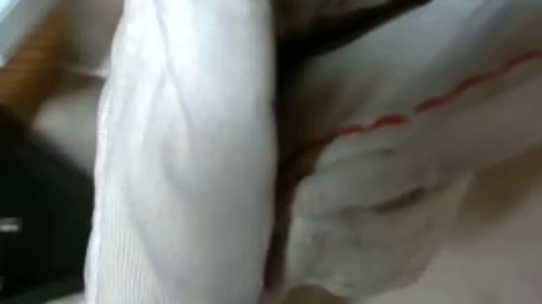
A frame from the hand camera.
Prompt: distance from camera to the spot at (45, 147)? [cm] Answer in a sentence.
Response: The range from the camera to the spot at (45, 147) is 20 cm.

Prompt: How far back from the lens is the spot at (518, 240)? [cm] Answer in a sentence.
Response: The z-distance from the camera to the spot at (518, 240) is 19 cm.

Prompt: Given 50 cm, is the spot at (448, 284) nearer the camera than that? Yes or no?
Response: yes

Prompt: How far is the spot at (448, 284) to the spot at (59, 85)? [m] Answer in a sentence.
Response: Between the spot at (448, 284) and the spot at (59, 85), the distance is 0.17 m.

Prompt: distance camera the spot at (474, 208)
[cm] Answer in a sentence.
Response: In camera coordinates, the spot at (474, 208) has a depth of 19 cm.

